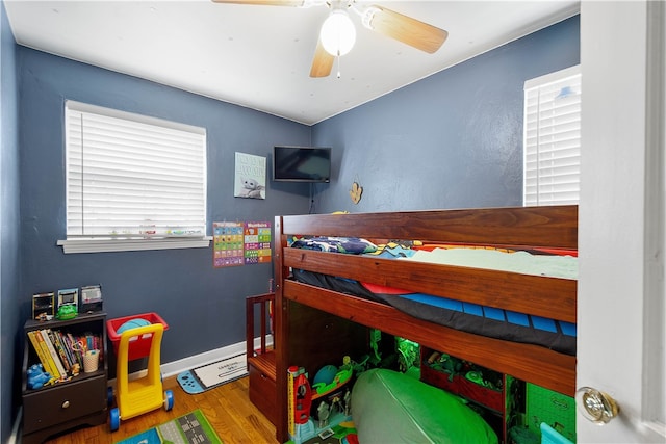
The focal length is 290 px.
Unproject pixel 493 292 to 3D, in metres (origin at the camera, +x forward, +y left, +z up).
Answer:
(0.81, -0.45, -0.20)

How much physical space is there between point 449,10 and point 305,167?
1851 mm

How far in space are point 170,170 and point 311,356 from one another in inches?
76.0

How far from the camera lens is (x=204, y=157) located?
2.67 metres

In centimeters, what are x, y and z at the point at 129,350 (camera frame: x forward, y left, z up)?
(202, 142, -90)

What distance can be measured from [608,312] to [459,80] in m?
2.11

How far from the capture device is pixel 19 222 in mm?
1854

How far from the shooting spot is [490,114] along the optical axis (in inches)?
77.9

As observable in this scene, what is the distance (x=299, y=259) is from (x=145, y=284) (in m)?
1.59

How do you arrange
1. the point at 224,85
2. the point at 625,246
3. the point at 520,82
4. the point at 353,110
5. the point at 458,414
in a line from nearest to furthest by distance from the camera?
the point at 625,246 → the point at 458,414 → the point at 520,82 → the point at 224,85 → the point at 353,110

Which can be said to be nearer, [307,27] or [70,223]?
[307,27]

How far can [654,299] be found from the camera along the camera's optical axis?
41cm

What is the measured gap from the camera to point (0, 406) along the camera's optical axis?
1399 mm

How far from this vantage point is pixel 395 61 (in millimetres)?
2100

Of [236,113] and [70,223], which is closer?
[70,223]

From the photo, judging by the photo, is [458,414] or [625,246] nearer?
[625,246]

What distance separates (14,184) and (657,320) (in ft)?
8.90

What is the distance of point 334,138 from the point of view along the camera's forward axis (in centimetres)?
315

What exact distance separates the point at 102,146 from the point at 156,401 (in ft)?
6.22

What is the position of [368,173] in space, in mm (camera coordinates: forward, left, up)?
(2791, -346, 471)

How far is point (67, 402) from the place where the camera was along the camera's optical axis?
172 centimetres

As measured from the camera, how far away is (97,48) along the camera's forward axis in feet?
6.30

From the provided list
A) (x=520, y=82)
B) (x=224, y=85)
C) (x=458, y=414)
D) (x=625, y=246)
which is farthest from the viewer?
(x=224, y=85)
